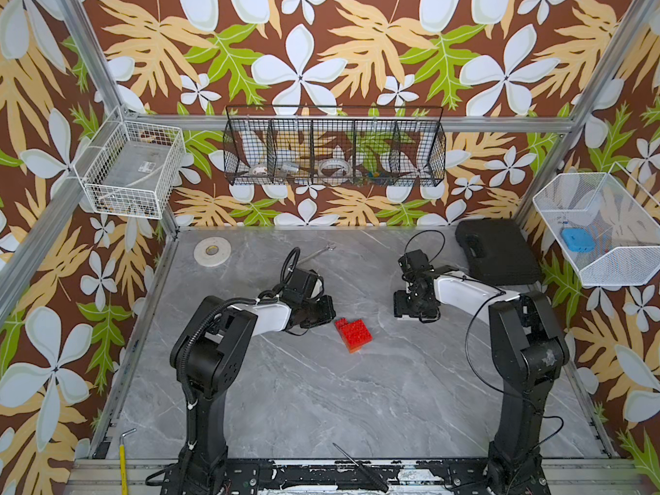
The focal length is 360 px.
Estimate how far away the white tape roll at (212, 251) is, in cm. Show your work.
Opposite edges: (193, 251), (232, 251)
True size ≈ 12.7 cm
Apparent size = 232 − 193 = 39 px
Distance from the camera = focal length × true size ÷ apparent size = 360 × 12.7 ÷ 39 = 117.2 cm
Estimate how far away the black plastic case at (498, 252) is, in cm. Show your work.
Opposite edges: (464, 252), (533, 252)
True size ≈ 21.5 cm
Apparent size = 533 − 464 = 69 px
Distance from the camera = focal length × true size ÷ apparent size = 360 × 21.5 ÷ 69 = 112.2 cm
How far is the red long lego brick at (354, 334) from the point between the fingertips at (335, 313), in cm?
9.0
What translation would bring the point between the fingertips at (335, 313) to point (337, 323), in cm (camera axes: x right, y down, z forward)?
0.5, 2.4, -2.1
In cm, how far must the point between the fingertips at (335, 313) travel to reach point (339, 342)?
8.4
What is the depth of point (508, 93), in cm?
90.9
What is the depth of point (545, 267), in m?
1.096
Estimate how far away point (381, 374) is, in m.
0.910
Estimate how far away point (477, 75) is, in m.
0.868
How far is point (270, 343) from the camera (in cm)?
96.5
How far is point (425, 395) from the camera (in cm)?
88.1
